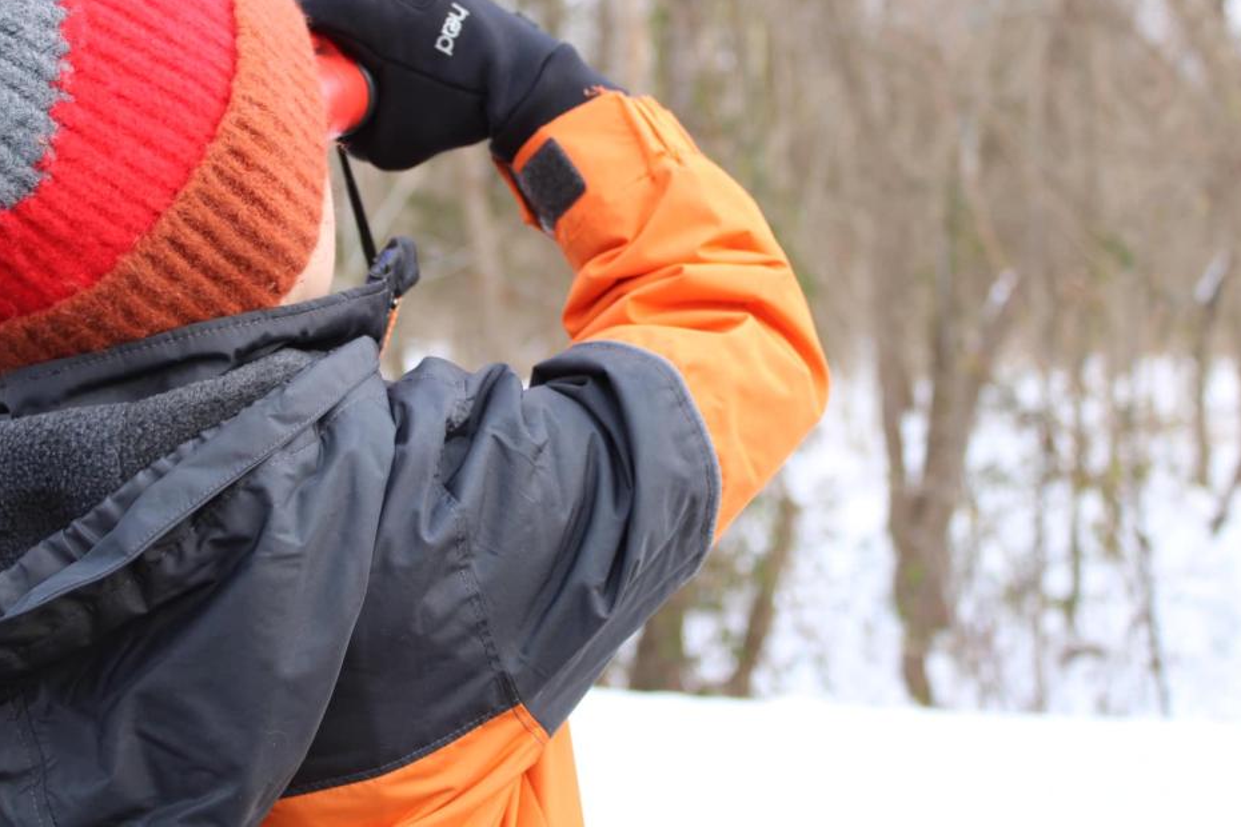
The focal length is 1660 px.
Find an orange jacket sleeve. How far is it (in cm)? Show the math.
Location: (681, 279)
Opposite edges: (569, 112), (793, 448)
Span in pixels = √((793 - 569)² + (448 - 112)²) = 404 px
Real span ≈ 17.2 cm
Depth = focal length · real span / span in pixels = 1660 · 17.2 / 404 = 70.7 cm
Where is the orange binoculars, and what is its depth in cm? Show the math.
Location: (343, 88)
Opposite edges: (322, 35), (356, 130)
Span in pixels = √((356 - 322)² + (130 - 35)²) = 101 px
Real span ≈ 4.5 cm
Depth = focal length · real span / span in pixels = 1660 · 4.5 / 101 = 74.0 cm
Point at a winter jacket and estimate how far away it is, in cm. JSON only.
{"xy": [324, 543], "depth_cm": 57.9}
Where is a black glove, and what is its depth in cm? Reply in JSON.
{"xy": [437, 58], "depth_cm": 74.3}
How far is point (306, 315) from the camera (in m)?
0.638
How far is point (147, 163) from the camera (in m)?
0.600
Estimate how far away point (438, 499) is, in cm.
60.5
